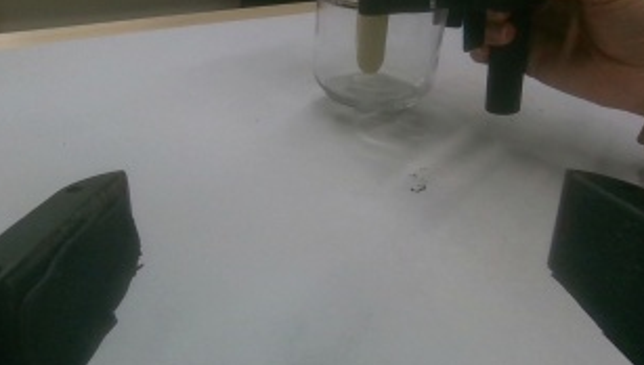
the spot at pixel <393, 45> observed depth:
27.7 cm.
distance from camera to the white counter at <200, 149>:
26.8 cm.
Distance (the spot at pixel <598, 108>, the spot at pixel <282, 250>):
35.8 cm.
